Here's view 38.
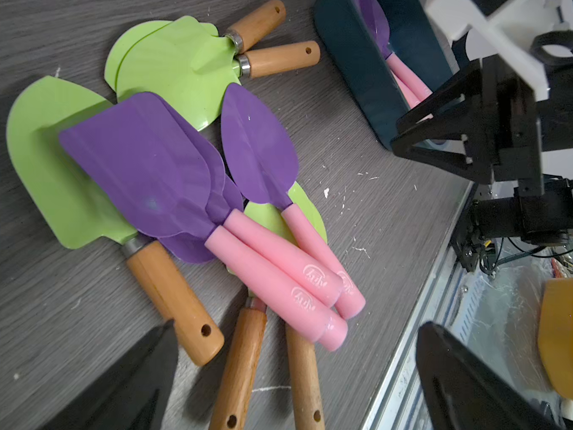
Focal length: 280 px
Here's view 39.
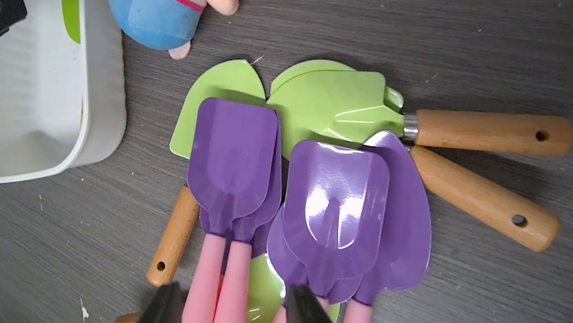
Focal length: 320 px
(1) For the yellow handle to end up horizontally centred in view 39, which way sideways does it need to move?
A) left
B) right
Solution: A
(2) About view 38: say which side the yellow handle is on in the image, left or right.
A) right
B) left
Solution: B
